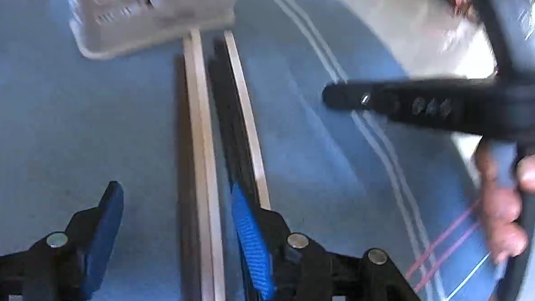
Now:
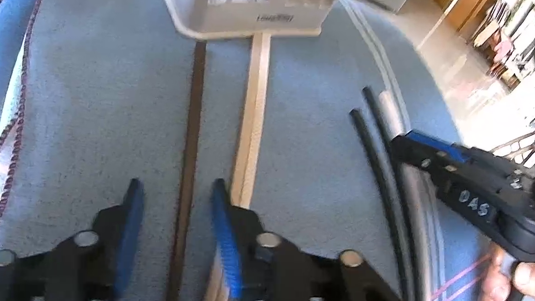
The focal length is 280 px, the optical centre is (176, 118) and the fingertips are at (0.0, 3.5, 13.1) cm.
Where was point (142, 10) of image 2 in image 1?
[54, 43]
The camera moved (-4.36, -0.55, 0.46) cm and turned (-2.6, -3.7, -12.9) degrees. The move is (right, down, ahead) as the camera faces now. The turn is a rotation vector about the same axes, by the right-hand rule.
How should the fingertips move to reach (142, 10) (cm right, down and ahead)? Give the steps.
In image 1: (54, 43)
Lens distortion: too large to triangulate
Estimated depth: about 18.8 cm
Right of the camera: about -2.4 cm
Down from the camera: about -7.7 cm
From the fingertips = (right, down, depth) - fingertips = (-2.4, -7.7, 18.8) - (0.0, 3.5, 13.1) = (-2.4, -11.2, 5.7) cm
Would the fingertips close on that exact spot? no
